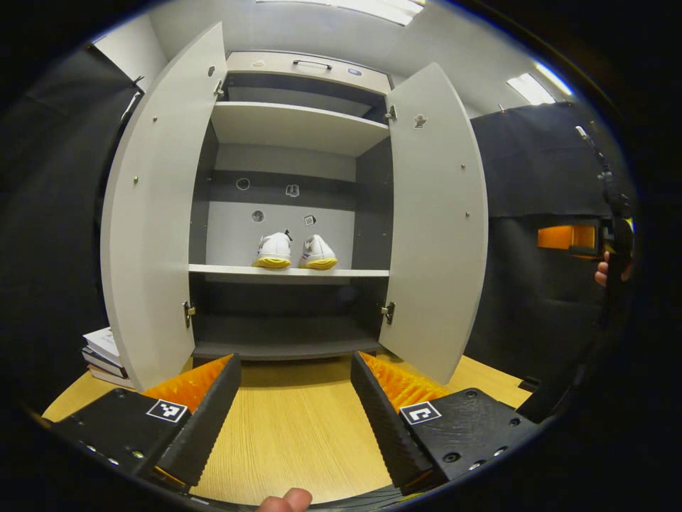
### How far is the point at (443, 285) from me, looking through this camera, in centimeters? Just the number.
36.9

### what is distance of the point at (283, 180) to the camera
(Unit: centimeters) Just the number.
64.6

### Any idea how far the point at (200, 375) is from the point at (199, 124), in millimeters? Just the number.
484

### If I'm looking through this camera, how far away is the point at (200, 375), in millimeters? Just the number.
94

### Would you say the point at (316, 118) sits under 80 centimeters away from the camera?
Yes.

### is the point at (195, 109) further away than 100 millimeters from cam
Yes.

